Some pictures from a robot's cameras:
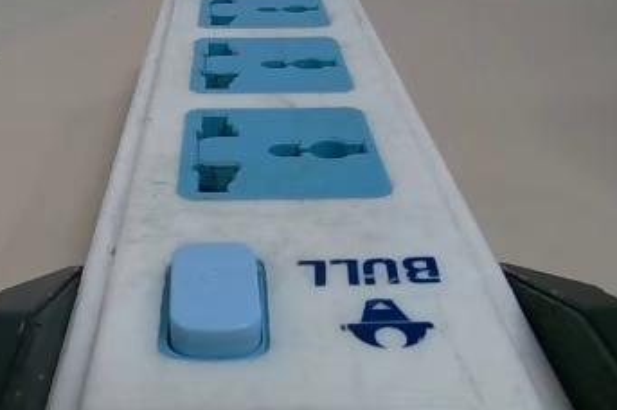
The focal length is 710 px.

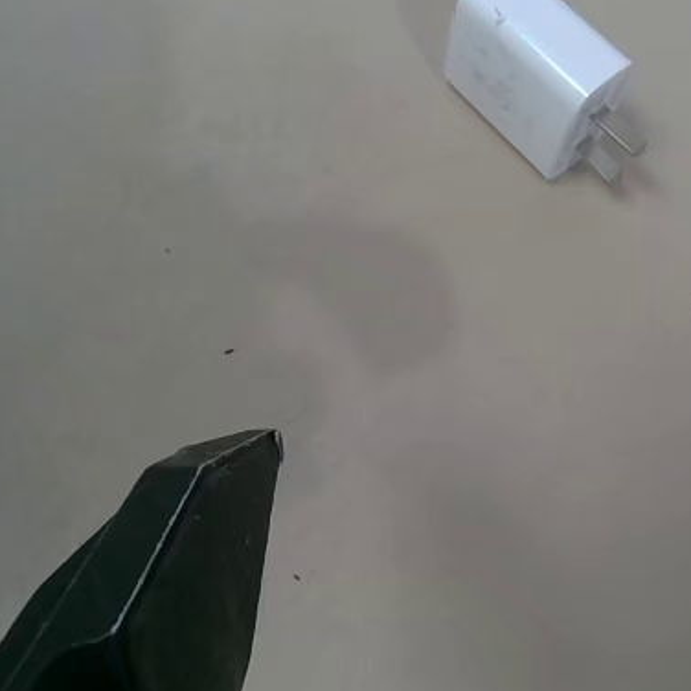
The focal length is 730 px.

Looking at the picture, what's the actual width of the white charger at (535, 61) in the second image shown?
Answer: approx. 1.5 in
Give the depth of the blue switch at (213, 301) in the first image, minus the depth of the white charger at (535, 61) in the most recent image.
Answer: -4.3 in
